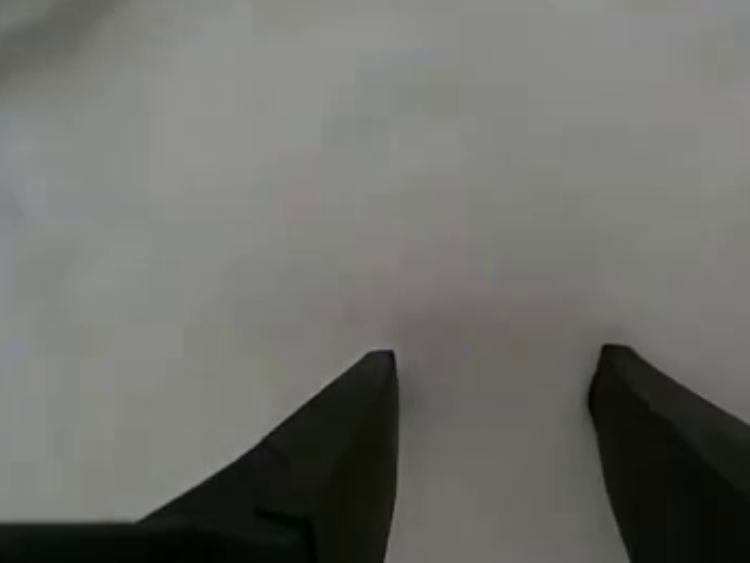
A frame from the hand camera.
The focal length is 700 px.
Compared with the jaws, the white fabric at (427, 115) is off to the left.
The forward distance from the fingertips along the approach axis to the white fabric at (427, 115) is 0.021 meters.
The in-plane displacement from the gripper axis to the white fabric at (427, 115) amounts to 0.011 meters left and 0.038 meters up.
